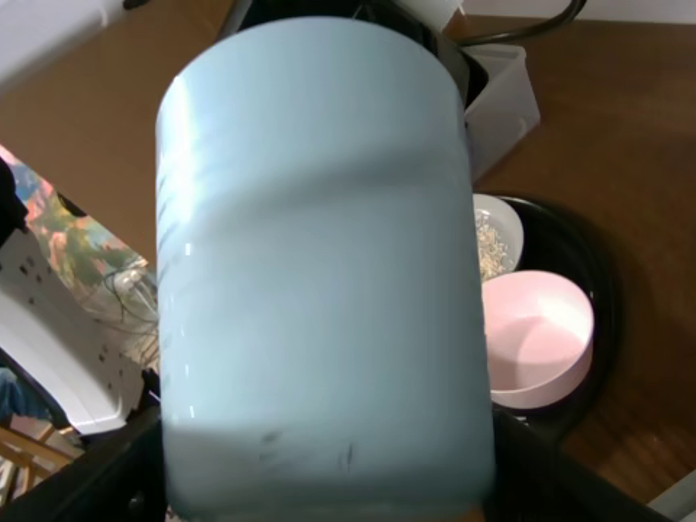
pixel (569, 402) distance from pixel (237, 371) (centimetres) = 35.9
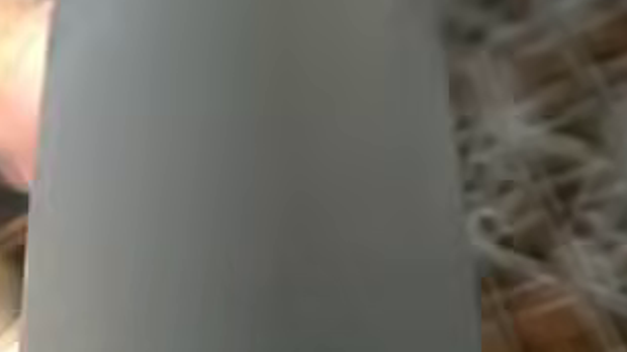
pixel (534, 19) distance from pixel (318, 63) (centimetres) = 28.1
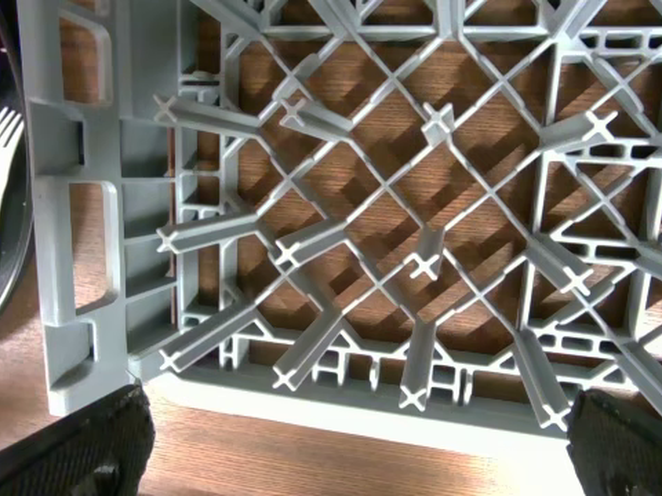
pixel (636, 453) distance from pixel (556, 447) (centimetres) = 18.4
